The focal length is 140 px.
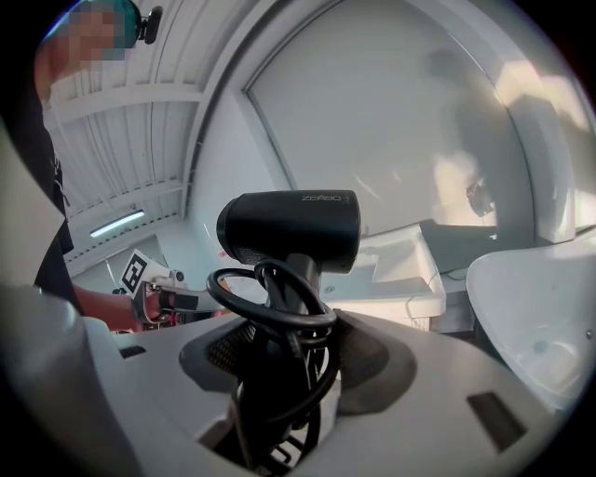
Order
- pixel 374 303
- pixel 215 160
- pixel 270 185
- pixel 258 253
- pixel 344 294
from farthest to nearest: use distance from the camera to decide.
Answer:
pixel 215 160 > pixel 270 185 > pixel 344 294 > pixel 374 303 > pixel 258 253

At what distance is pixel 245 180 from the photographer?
1185mm

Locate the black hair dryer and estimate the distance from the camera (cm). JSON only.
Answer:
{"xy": [291, 229], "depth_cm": 10.7}

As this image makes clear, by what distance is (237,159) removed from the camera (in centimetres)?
116.0

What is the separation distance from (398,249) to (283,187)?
2.873ft

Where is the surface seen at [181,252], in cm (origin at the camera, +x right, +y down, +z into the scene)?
(-318.4, 36.7, 316.6)

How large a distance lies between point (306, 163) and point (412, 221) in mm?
772

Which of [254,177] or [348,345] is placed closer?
[348,345]

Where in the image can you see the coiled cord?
[271,313]

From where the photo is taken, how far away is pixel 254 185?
3.724ft

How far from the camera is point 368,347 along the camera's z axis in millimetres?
61

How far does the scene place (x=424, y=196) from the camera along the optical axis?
57.5 centimetres

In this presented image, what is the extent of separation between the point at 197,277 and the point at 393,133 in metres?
4.57

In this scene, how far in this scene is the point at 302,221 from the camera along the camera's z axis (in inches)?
4.18

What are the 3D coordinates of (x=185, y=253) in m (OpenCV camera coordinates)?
(-3.077, 0.395, 3.237)

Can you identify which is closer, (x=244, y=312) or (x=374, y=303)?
(x=244, y=312)

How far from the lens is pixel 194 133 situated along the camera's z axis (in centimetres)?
128.0

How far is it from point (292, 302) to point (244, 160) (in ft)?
4.39

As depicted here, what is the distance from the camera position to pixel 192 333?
56 mm
